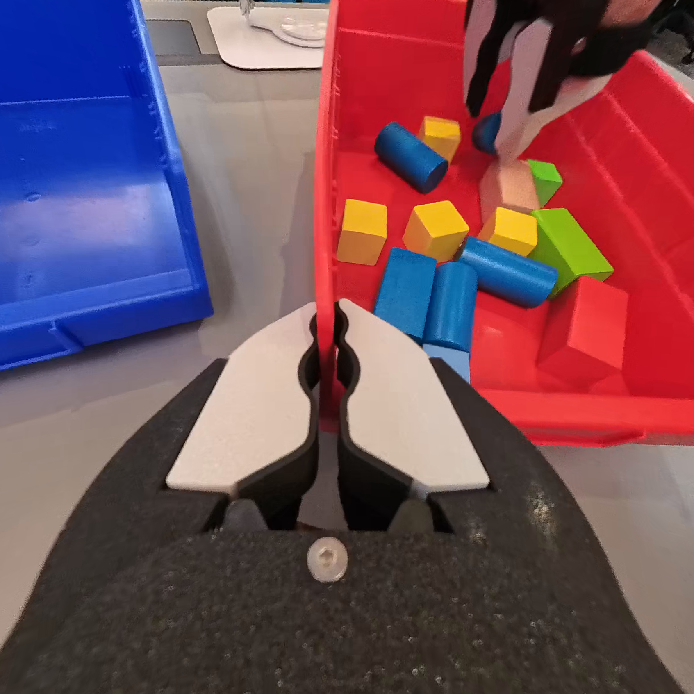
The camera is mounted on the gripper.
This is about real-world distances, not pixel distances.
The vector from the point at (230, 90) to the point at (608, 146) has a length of 34.0 cm.
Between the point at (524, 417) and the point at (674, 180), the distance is 17.8 cm.
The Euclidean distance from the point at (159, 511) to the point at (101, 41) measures 38.4 cm.
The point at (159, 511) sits 5.9 cm from the camera.
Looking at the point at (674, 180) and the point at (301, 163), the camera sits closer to the point at (674, 180).
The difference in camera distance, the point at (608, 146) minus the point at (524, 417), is 9.1 cm.
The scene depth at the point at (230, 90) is 32.1 cm.
